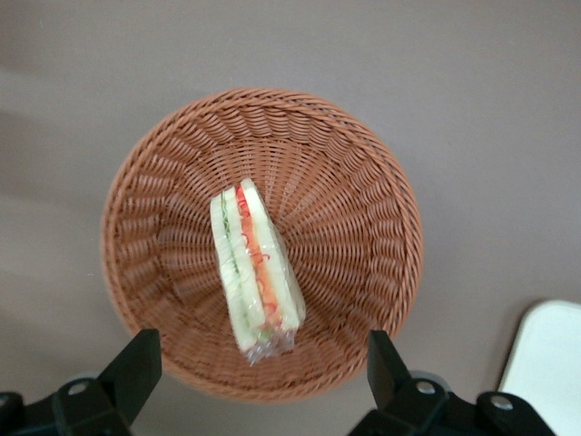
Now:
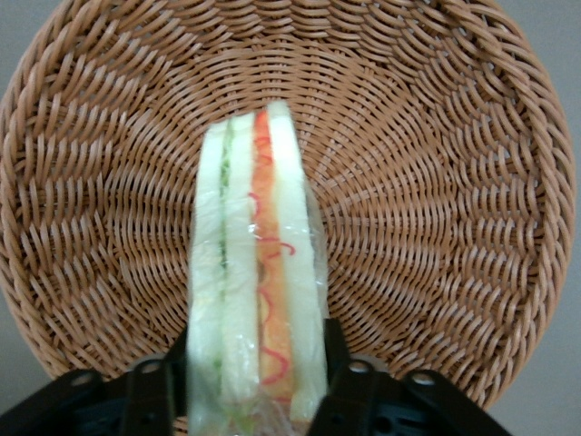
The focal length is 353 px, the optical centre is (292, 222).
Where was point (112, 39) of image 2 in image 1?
[155, 164]
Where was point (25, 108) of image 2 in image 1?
[117, 209]
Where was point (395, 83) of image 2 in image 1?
[315, 152]
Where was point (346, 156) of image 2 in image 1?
[294, 200]
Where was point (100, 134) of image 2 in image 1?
[152, 212]
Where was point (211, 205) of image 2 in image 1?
[224, 244]
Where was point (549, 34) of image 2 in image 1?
[401, 107]
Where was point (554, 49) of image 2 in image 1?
[406, 115]
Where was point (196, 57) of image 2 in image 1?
[199, 159]
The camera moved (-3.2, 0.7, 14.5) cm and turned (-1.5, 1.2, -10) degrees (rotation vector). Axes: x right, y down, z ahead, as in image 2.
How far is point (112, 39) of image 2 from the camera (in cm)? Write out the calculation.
Match in image 1: (155, 164)
Lens distortion: small
With the camera's turn undone = (155, 164) rotated by (1.5, -1.2, 10) degrees = (159, 130)
Shift in y = 130 - 39 = 91 px
Pixels from centre = 130 - 222 = -92 px
Depth = (focal length * move down - pixels from centre * move ahead) / shift = (353 * 0.7 - (-92) * 14.5) / 91 = (247.1 - (-1334)) / 91 = 1581.1 / 91 = 17.4 cm
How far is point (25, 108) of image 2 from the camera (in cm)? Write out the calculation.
Match in image 1: (117, 209)
Lens distortion: small
With the camera's turn undone = (117, 209) rotated by (1.5, -1.2, 10) degrees = (113, 168)
Shift in x = 113 - 25 = 88 px
Pixels from centre = 113 - 292 = -179 px
Depth = (focal length * move right - pixels from centre * move ahead) / shift = (353 * (-3.2) - (-179) * 14.5) / 88 = (-1129.6 - (-2595.5)) / 88 = 1465.9 / 88 = 16.7 cm
